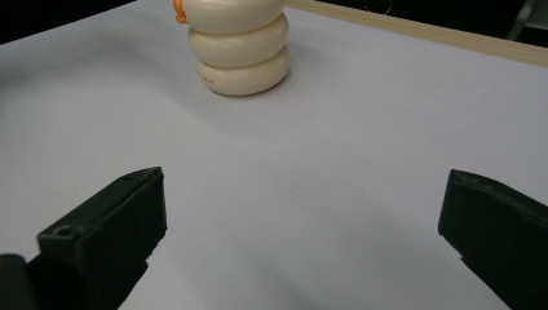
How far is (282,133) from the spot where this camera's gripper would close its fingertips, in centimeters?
14.2

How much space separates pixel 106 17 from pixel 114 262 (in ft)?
1.97

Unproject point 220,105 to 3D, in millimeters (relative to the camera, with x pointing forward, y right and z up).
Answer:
(291, -55, 51)

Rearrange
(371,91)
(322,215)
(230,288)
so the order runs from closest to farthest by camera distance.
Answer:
(230,288) → (322,215) → (371,91)

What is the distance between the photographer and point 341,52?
343 millimetres

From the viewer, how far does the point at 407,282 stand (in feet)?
0.51

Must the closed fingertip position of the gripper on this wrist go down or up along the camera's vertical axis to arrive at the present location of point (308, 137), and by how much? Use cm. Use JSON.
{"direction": "up", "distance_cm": 2.2}

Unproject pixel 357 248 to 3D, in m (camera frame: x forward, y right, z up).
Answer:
(0.173, 0.052, -0.058)

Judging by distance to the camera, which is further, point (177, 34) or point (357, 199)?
point (177, 34)

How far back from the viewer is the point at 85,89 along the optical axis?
340mm

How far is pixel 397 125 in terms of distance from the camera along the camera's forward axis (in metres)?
0.24

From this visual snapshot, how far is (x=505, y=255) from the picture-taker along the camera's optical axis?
0.216 ft

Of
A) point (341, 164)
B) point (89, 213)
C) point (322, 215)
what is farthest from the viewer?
point (341, 164)

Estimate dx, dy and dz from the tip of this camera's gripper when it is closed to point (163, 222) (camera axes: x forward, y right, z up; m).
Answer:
(-0.028, -0.042, -0.014)

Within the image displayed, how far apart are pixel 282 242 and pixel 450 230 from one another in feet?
0.38

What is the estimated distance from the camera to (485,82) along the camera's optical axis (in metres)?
0.28

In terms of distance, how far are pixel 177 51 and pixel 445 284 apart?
394 mm

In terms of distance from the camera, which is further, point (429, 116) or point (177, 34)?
point (177, 34)

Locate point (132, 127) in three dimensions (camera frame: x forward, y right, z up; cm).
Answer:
(28.0, -14.1, 2.8)

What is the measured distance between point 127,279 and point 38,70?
18.06 inches

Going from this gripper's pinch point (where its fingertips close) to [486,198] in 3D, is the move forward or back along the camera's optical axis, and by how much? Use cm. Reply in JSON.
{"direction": "back", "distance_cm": 4.4}

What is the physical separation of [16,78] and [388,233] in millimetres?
492

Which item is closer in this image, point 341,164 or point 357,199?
point 357,199

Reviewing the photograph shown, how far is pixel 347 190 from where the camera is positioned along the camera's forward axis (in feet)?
0.67

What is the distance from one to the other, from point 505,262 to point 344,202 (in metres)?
0.13

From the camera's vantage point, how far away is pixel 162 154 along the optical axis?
24.8cm

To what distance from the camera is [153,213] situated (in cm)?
7.8
